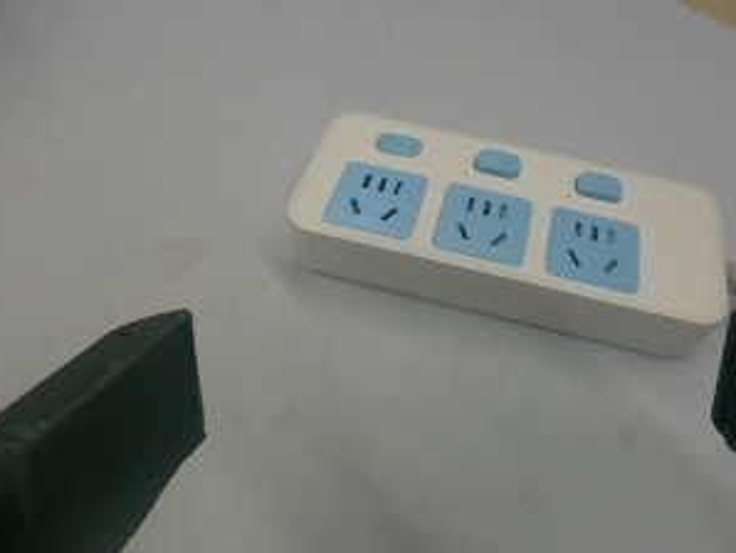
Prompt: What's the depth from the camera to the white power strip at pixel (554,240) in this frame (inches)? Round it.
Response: 8

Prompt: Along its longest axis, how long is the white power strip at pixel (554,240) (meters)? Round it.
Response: 0.16

